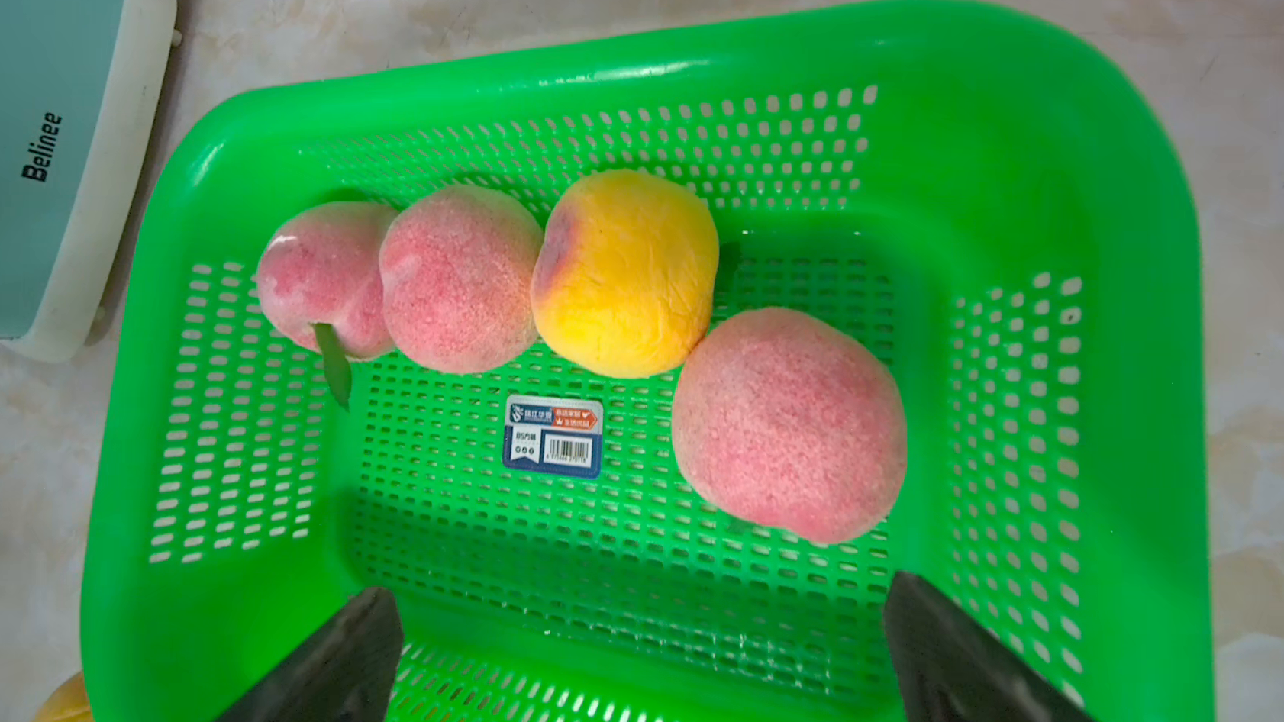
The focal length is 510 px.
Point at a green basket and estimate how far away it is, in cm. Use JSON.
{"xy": [935, 168], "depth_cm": 17.2}
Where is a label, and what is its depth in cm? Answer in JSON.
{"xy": [553, 428], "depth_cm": 26.0}
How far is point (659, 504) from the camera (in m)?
0.243
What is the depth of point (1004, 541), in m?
0.159
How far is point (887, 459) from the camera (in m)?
0.161
